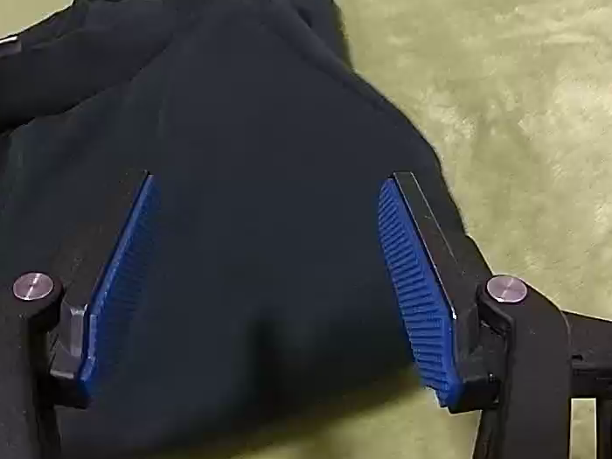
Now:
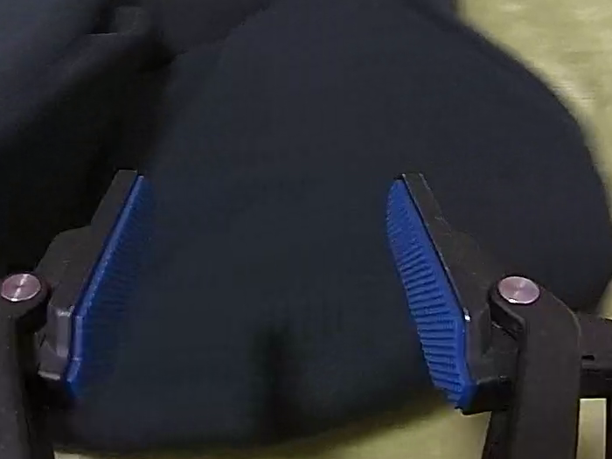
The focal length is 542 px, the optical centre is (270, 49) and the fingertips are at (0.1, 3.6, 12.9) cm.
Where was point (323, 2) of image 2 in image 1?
[215, 45]
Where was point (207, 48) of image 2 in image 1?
[115, 90]
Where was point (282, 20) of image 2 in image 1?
[174, 65]
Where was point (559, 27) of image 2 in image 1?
[444, 56]
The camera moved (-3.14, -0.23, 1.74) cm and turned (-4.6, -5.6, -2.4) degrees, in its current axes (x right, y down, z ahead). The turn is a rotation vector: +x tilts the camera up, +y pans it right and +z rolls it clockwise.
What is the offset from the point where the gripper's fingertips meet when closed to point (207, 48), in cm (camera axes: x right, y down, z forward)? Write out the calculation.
In image 1: (115, 90)
Lens distortion: too large to triangulate
Estimated depth ≈ 31.4 cm
Right of the camera = (x − centre x) × depth ÷ focal length = (207 − 270) × 31.4 ÷ 542 = -3.6 cm
Down from the camera = (y − centre y) × depth ÷ focal length = (48 − 49) × 31.4 ÷ 542 = -0.1 cm
From the fingertips = (right, down, depth) − fingertips = (-3.6, -0.1, 31.4) − (0.1, 3.6, 12.9) = (-3.7, -3.7, 18.5) cm
Would the fingertips close on that exact spot? no
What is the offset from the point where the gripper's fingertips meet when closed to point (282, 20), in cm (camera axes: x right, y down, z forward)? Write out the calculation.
In image 1: (174, 65)
Lens distortion: small
Corrected for the turn = (174, 65) rotated by (4.6, 5.6, 2.4) degrees = (228, 19)
Shift in x = 228 − 282 = -54 px
Pixels from centre = 228 − 270 = -42 px
Depth = (focal length × move right − pixels from centre × move ahead) ÷ shift = (542 × (-3.14) − (-42) × 1.74) ÷ (-54) = (-1701.88 − (-73.08)) ÷ (-54) = -1628.8 ÷ (-54) = 30.2 cm
Right of the camera = (x − centre x) × depth ÷ focal length = (282 − 270) × 30.2 ÷ 542 = 0.7 cm
Down from the camera = (y − centre y) × depth ÷ focal length = (20 − 49) × 30.2 ÷ 542 = -1.6 cm
From the fingertips = (right, down, depth) − fingertips = (0.7, -1.6, 30.2) − (0.1, 3.6, 12.9) = (0.6, -5.2, 17.3) cm
Would the fingertips close on that exact spot? no
